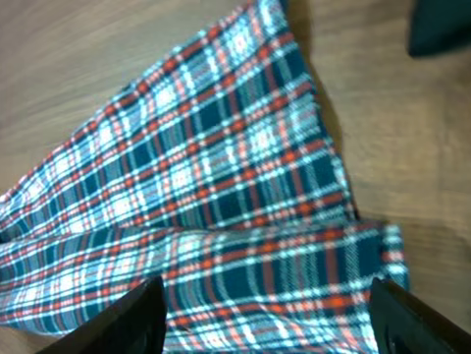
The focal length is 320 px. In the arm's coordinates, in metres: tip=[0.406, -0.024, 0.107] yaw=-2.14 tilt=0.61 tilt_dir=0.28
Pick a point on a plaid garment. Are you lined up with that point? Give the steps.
Plaid garment: pixel (203, 155)
Spot straight below the gripper: (349, 237)
Gap right in the image ≈ -0.131 m
Gap up in the image ≈ 0.045 m
Image right, in the arm's axes = (cos(yaw), sin(yaw)) = (cos(-2.14), sin(-2.14)) = (-0.539, -0.842)
Image up, in the arm's axes = (-sin(yaw), cos(yaw)) = (0.842, -0.539)
Move = gap right × image right + gap up × image up = -0.131 × (-0.539, -0.842) + 0.045 × (0.842, -0.539) = (0.108, 0.086) m
Target = tip + move = (0.406, -0.024) + (0.108, 0.086) = (0.514, 0.062) m
Distance to move = √(0.108² + 0.086²) = 0.138 m
Lined up (within 0.02 m)? 0.138 ≥ 0.02, so no
